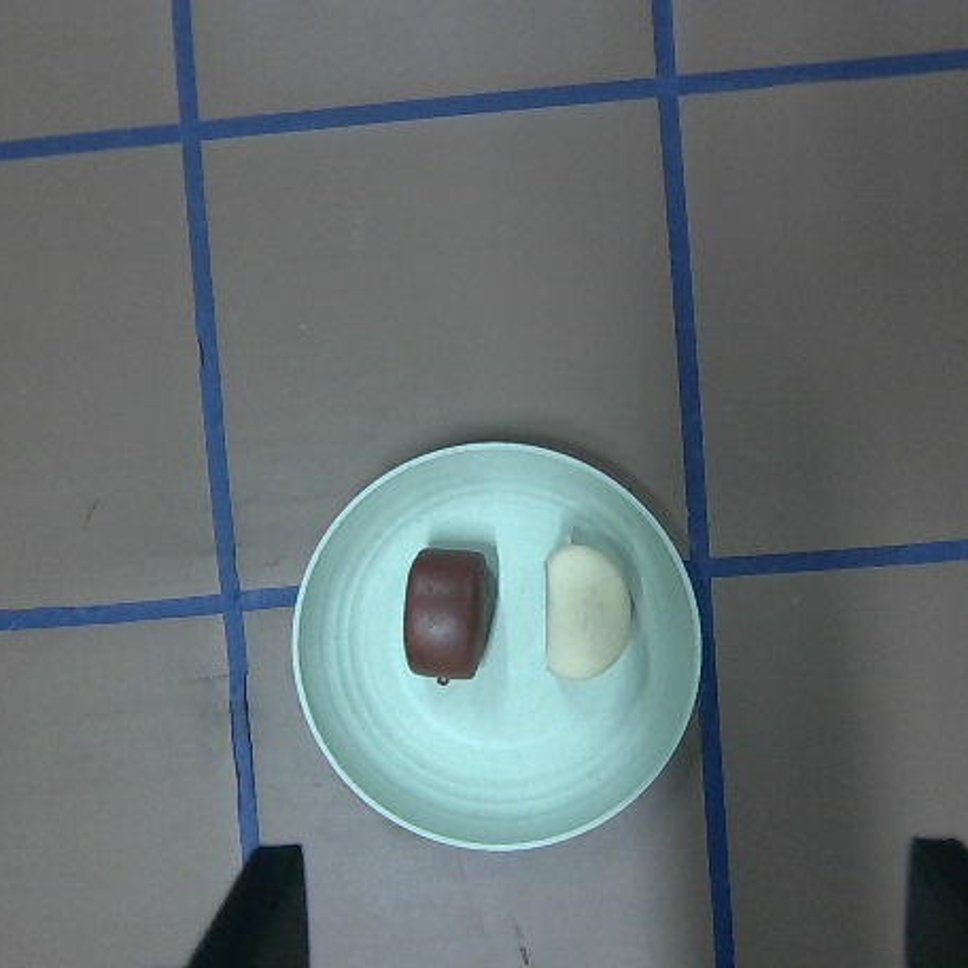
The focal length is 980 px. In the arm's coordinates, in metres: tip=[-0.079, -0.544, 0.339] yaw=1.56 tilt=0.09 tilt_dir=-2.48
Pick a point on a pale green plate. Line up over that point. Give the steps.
Pale green plate: pixel (506, 758)
Spot straight below the gripper: (588, 612)
Offset right in the image ≈ -0.043 m
Offset up in the image ≈ -0.080 m
Image right, in the arm's axes = (cos(yaw), sin(yaw)) = (cos(1.56), sin(1.56)) = (0.011, 1.000)
Image up, in the arm's axes = (-sin(yaw), cos(yaw)) = (-1.000, 0.011)
Move = offset right * image right + offset up * image up = -0.043 * (0.011, 1.000) + (-0.080) * (-1.000, 0.011) = (0.080, -0.044) m
New position = tip + move = (-0.079, -0.544) + (0.080, -0.044) = (0.001, -0.588) m
Length of the move = sqrt(0.080^2 + (-0.044)^2) = 0.091 m
Already lined up (within 0.02 m)? 0.091 >= 0.02, so no
